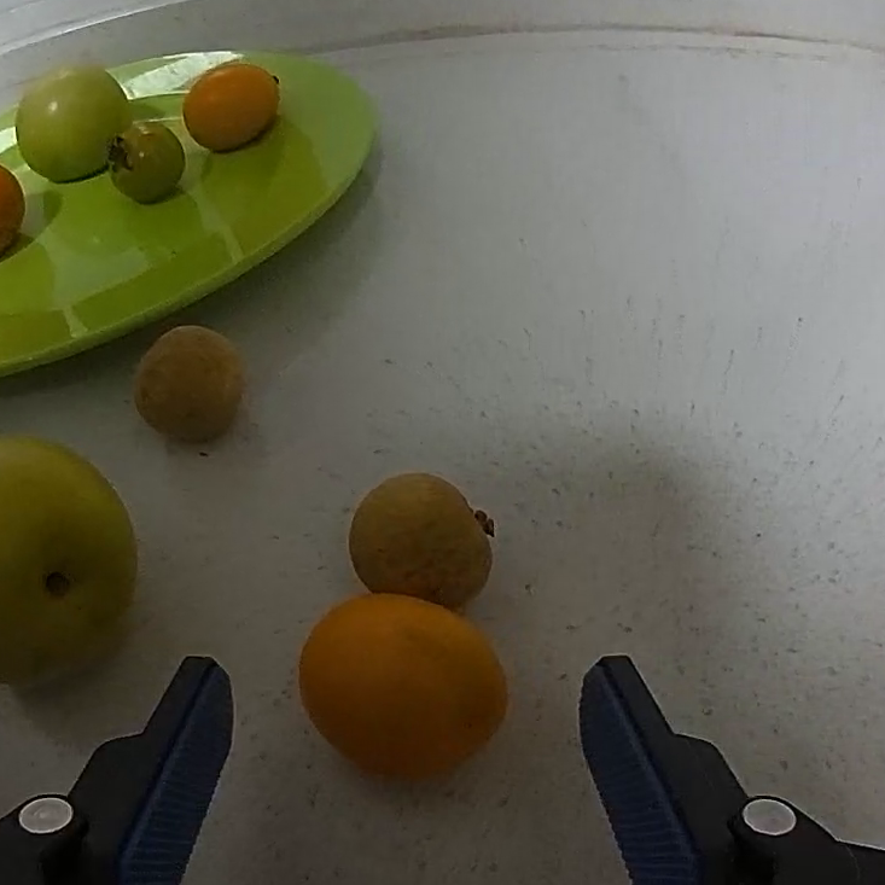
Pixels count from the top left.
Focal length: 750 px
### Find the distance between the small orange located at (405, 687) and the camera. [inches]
4.5

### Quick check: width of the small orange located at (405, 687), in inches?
1.3

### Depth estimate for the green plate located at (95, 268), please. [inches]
9.0

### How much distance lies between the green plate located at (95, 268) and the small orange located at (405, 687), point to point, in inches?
7.3

